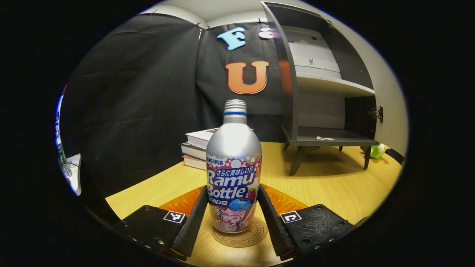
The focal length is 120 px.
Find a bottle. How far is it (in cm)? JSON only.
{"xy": [233, 148], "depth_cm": 10.2}
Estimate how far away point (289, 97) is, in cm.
31.1
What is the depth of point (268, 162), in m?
0.437
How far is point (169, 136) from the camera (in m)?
0.667
